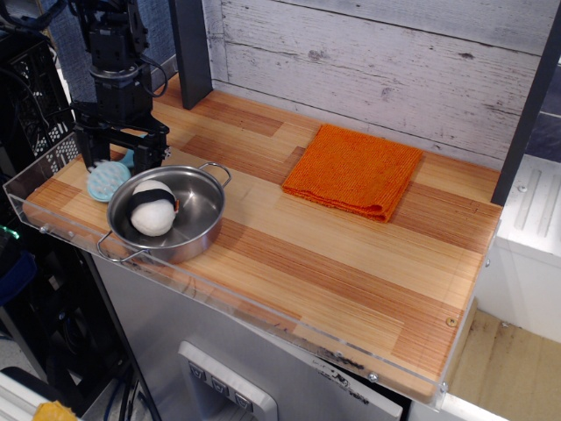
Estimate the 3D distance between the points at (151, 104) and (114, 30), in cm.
8.3
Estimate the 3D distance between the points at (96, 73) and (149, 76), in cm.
5.4
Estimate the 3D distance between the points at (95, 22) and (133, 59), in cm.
4.3
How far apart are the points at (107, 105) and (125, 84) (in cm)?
2.7
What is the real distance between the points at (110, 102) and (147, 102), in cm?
4.0
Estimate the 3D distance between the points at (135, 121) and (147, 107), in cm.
2.7
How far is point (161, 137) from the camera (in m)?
0.473
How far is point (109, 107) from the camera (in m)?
0.468
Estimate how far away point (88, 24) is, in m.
0.445
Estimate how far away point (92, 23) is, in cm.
45.0
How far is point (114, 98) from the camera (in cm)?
46.0
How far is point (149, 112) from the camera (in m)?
0.495
